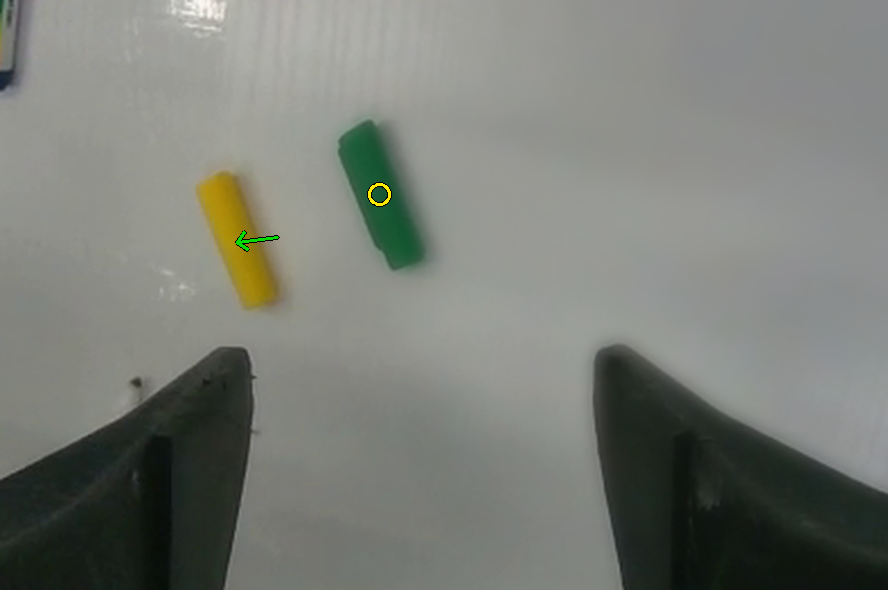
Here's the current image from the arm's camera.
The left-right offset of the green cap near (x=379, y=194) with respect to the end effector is 12 mm to the left.
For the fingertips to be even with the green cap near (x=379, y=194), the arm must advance 89 mm.
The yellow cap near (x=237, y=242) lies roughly 133 mm from the fingertips.
